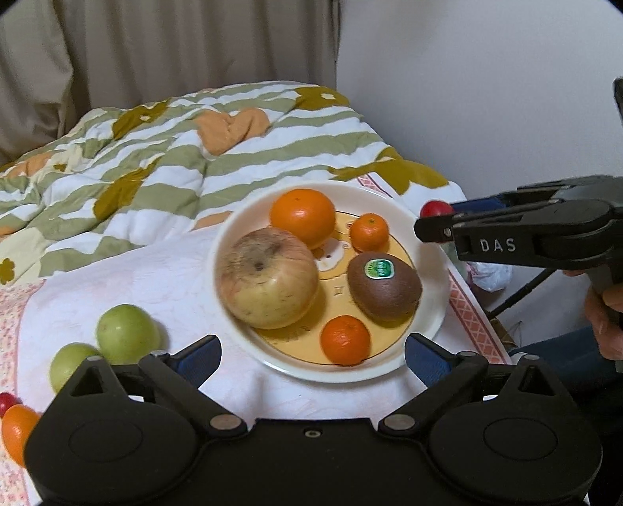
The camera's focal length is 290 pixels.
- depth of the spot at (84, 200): 23 in
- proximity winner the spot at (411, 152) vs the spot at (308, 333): the spot at (308, 333)
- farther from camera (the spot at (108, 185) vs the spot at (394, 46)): the spot at (394, 46)
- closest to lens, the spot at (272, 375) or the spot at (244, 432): the spot at (244, 432)
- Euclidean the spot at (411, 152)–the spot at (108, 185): 36 in
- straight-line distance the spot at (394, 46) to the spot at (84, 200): 40 in
